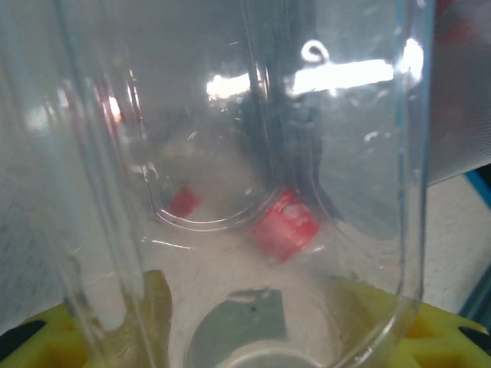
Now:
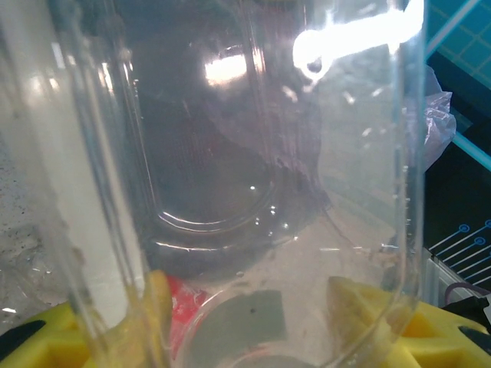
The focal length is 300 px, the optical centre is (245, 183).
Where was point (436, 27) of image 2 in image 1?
out of view
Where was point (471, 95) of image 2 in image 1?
out of view
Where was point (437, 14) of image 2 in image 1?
out of view
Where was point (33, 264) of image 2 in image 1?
[165, 142]
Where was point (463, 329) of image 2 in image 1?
on the gripper
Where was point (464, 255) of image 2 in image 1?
out of view
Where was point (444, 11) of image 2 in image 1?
out of view
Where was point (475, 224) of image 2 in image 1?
out of view
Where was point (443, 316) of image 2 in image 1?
on the gripper
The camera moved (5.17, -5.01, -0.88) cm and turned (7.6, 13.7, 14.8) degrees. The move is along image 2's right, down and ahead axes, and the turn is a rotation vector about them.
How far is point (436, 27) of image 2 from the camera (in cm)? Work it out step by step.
In image 1: out of view, so can't triangulate
Depth: about 49.2 cm
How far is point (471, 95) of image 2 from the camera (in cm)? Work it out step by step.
In image 1: out of view, so can't triangulate
Depth: about 50.3 cm
